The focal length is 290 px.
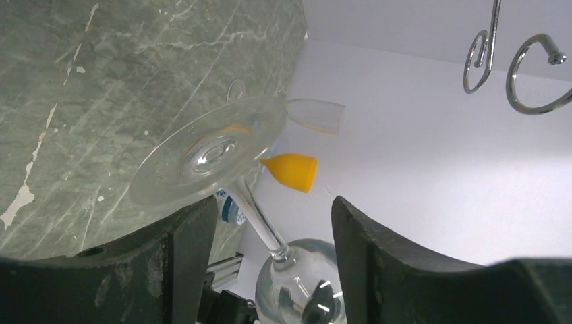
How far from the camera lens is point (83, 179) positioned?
29.9cm

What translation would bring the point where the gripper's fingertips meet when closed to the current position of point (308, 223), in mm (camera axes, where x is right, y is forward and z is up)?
(73, 681, -151)

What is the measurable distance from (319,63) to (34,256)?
829 millimetres

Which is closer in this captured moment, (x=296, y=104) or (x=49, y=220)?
(x=49, y=220)

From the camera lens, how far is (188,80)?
0.42 m

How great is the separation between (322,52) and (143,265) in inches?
36.80

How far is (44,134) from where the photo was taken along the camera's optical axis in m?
0.25

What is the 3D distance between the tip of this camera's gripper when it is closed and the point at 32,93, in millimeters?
230

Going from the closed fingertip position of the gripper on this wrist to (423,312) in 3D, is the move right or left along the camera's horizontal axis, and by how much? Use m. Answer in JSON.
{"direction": "right", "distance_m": 0.033}

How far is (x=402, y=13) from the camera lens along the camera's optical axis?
0.70 m

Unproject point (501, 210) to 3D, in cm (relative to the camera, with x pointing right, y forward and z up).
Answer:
(55.1, 73.3, -11.8)

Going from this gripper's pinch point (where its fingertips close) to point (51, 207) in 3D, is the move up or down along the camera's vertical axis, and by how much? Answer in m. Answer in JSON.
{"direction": "down", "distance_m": 0.024}

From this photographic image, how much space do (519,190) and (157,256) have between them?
2.982 feet

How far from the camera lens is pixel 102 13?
272mm

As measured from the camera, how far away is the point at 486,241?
0.73 m

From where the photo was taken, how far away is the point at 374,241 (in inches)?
3.35

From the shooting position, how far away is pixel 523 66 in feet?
2.44

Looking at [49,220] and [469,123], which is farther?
[469,123]

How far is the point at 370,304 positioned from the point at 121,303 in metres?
0.06

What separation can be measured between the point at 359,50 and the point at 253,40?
0.44 m

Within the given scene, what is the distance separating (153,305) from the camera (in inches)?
3.09

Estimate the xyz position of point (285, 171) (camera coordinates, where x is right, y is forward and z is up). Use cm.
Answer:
(0.1, 62.6, -1.7)

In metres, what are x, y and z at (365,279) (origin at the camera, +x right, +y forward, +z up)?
(0.024, 0.086, -0.034)

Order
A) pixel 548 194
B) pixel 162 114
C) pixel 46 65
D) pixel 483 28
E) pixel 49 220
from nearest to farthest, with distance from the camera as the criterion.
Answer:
pixel 46 65 < pixel 49 220 < pixel 162 114 < pixel 483 28 < pixel 548 194

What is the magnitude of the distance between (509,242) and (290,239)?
0.56 metres

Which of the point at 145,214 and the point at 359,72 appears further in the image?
the point at 359,72

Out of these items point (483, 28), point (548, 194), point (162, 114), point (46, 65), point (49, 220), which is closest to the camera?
point (46, 65)
